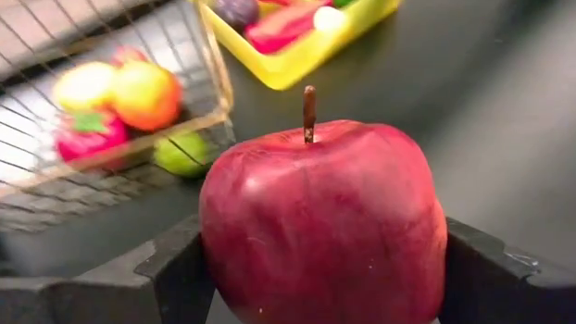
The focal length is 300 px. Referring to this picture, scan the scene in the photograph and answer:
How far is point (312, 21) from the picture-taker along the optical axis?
396 millimetres

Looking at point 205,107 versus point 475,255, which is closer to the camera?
point 475,255

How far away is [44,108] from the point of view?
15.44 inches

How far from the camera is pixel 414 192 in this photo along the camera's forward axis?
7.3cm

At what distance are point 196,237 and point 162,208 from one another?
269mm

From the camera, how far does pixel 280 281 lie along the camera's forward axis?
0.241 feet

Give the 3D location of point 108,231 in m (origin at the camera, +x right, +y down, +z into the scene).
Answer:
(-0.189, 0.074, 0.315)

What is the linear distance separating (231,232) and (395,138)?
50 millimetres

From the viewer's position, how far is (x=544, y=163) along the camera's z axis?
12.44 inches

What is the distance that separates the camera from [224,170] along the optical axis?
81 mm

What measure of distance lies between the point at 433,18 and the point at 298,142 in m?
0.43

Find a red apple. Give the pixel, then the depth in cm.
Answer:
[323, 227], 6.9 cm

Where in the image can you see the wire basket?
(112, 170)

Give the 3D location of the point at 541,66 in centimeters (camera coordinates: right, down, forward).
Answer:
(31.4, -11.9, 36.7)

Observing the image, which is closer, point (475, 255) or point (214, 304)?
point (475, 255)

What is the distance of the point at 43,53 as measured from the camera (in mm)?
424

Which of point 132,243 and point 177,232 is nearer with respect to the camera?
point 177,232

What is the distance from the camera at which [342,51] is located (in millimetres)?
398

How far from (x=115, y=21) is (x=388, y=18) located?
0.40 meters
